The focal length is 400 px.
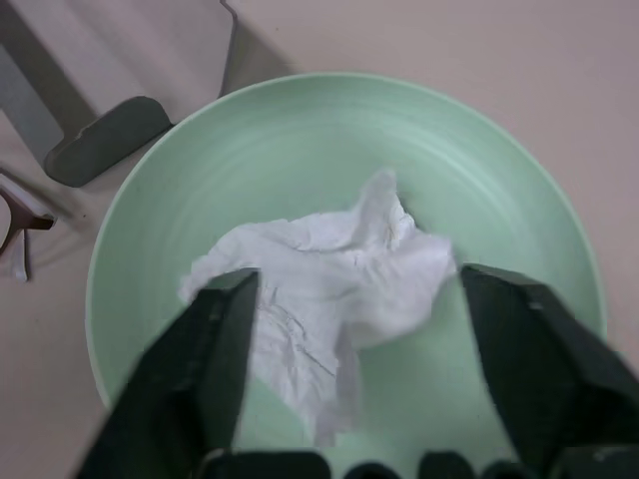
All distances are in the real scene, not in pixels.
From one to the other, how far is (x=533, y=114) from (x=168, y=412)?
0.223m

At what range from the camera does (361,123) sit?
187 mm

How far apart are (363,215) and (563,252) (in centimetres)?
8.5

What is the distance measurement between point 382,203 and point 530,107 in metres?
0.118

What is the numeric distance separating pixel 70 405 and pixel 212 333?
101mm

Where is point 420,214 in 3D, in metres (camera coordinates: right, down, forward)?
(0.049, -0.012, 0.180)

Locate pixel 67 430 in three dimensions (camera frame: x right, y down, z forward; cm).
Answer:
(-8.3, 6.4, 13.2)

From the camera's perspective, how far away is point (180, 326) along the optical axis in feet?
0.233

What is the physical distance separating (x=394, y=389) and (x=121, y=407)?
0.109 meters

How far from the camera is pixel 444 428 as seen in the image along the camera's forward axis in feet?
0.461

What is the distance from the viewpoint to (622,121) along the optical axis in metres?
0.206

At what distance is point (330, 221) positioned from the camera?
15.0 cm

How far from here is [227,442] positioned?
7.6cm

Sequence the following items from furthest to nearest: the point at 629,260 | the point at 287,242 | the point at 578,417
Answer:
1. the point at 629,260
2. the point at 287,242
3. the point at 578,417

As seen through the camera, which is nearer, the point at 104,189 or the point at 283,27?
the point at 104,189

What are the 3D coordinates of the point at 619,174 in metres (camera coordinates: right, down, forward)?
(0.154, -0.034, 0.196)

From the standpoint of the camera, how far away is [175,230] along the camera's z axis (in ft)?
0.520

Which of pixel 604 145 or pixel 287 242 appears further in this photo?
pixel 604 145

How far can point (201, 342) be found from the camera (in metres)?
0.068

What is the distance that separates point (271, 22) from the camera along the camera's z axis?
0.702 ft

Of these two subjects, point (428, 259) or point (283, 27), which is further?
point (283, 27)

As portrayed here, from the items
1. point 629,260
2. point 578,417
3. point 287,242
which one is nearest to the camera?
point 578,417

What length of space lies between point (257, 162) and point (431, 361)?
0.361 feet
